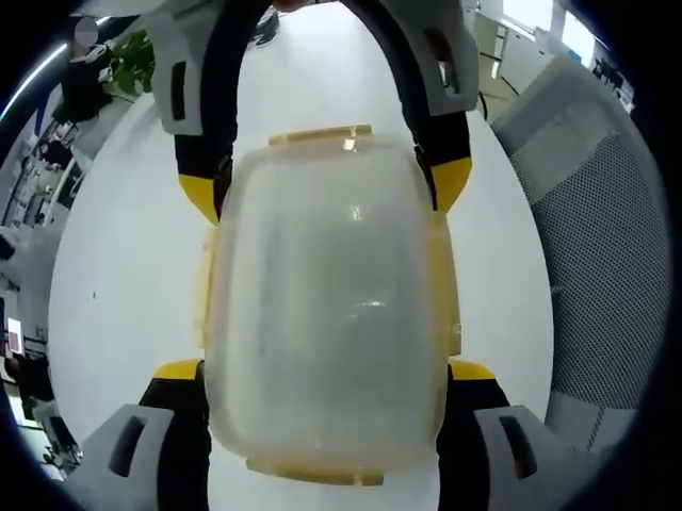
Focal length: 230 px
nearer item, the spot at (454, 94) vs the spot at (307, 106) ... The spot at (454, 94)
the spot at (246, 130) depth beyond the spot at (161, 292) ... 5.5 centimetres
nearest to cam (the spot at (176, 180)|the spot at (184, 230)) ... The spot at (184, 230)
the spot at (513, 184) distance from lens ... 16.8 centimetres
